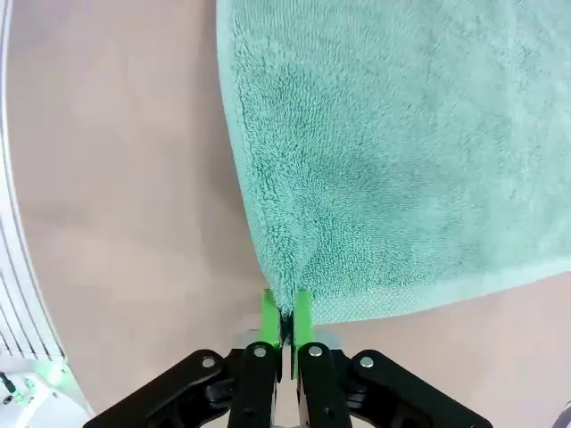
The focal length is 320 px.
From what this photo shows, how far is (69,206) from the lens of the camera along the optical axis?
15.5 cm

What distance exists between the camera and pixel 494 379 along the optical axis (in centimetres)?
23.2

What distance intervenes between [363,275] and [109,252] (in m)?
0.142

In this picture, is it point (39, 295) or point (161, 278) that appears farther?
point (39, 295)

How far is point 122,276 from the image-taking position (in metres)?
0.170

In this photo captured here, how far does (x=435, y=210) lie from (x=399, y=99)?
62 millimetres

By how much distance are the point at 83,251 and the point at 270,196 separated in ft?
0.384

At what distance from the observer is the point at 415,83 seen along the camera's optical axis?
0.501 ft

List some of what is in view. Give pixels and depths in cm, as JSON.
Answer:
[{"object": "towel", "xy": [401, 133], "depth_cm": 14.8}]

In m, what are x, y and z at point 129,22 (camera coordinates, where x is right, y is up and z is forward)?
(-0.082, 0.103, 0.131)

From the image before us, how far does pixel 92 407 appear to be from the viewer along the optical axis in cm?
19.6

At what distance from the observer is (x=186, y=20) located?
0.444 ft

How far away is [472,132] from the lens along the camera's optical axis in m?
0.162

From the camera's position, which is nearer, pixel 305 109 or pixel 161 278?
pixel 305 109

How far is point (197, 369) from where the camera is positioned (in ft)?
0.302

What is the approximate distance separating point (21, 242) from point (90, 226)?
0.242 metres

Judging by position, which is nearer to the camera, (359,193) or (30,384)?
(359,193)

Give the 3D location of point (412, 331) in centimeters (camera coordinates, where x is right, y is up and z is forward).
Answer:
(8.5, -7.6, 20.0)
